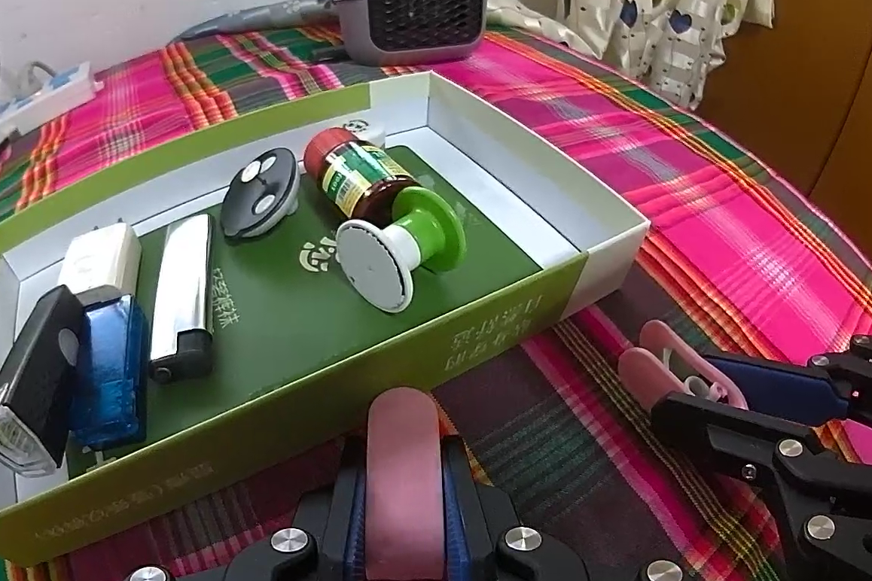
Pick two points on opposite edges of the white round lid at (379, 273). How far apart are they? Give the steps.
Physical span ≈ 3.4 cm
Edges: (341, 225), (407, 307)
Span in the image = √((407 − 341)² + (307 − 225)²) = 105 px
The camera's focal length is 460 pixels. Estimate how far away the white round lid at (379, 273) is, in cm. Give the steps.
Depth = focal length × physical span ÷ span in the image = 460 × 3.4 ÷ 105 = 14.9 cm
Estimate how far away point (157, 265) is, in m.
0.17
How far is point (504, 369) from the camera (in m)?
0.15
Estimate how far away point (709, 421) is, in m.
0.11
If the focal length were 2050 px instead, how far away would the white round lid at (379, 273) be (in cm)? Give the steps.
Depth = focal length × physical span ÷ span in the image = 2050 × 3.4 ÷ 105 = 66.4 cm
